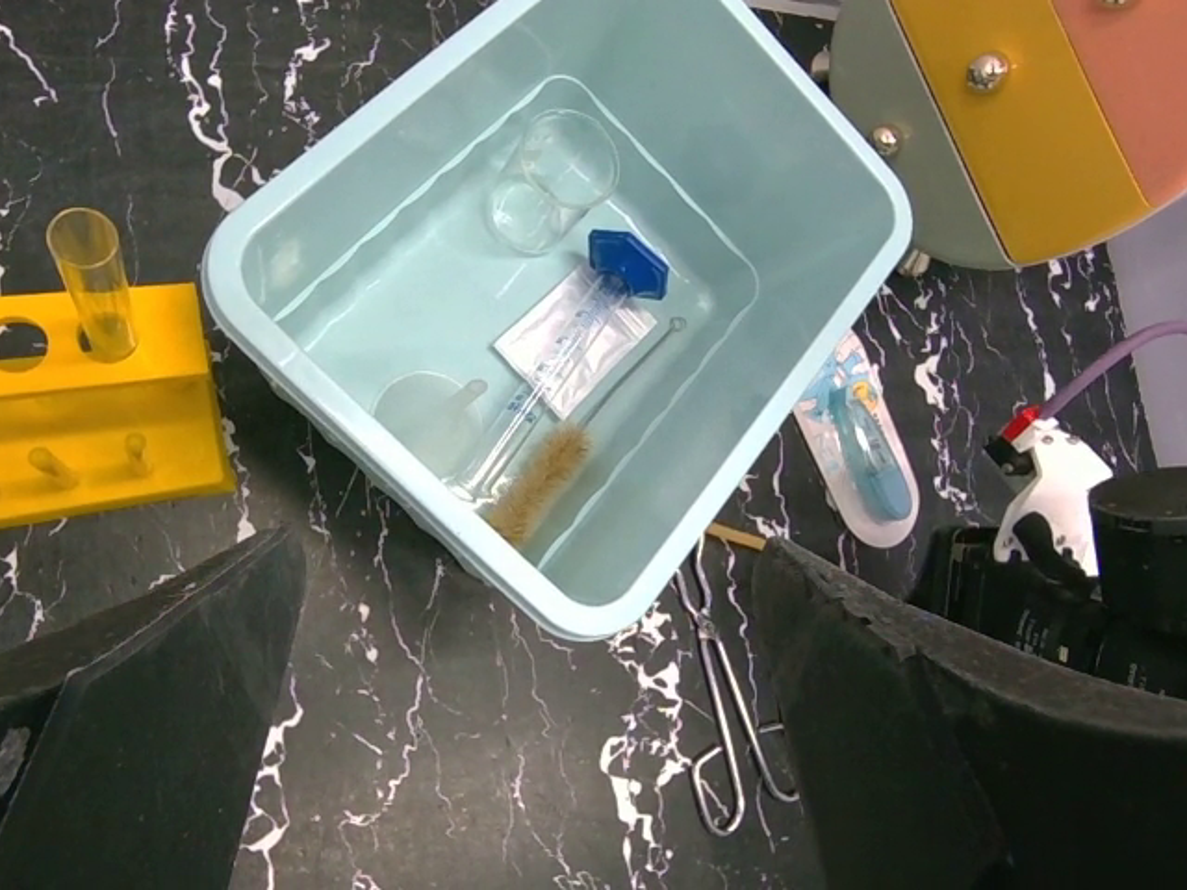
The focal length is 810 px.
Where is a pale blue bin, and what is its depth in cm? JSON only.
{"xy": [366, 288], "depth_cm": 43.9}
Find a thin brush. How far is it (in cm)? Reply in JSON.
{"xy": [562, 453], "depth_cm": 45.7}
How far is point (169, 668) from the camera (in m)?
0.10
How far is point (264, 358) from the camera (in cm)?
27.8
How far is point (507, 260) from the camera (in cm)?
47.5
